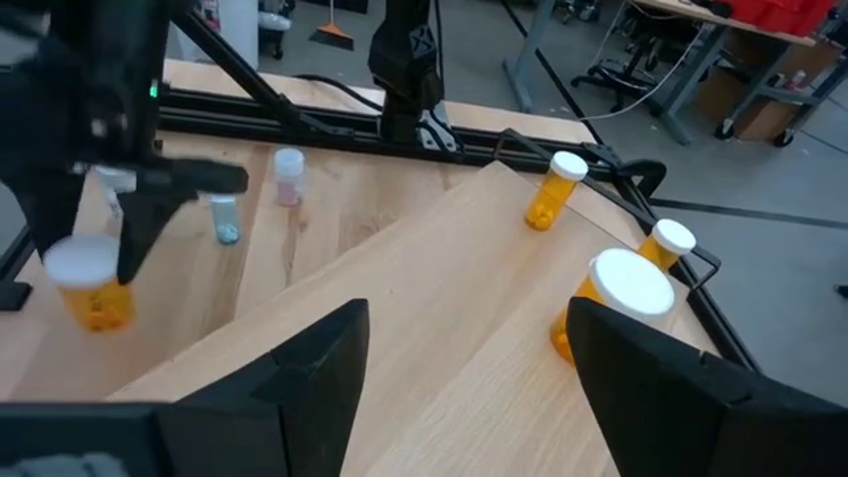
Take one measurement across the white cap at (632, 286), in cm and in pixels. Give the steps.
Physical size ≈ 4.4 cm
Edges: (600, 254), (662, 316)
Size in pixels = √((662 − 600)² + (316 − 254)²) = 88 px
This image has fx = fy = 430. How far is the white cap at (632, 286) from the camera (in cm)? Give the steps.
Distance = focal length × physical size ÷ size in pixels = 430 × 4.4 ÷ 88 = 21.5 cm
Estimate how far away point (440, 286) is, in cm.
28.2
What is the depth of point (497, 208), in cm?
35.3
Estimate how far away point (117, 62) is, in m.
0.244
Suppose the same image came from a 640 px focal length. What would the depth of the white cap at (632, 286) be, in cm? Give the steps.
Distance = focal length × physical size ÷ size in pixels = 640 × 4.4 ÷ 88 = 32.0 cm
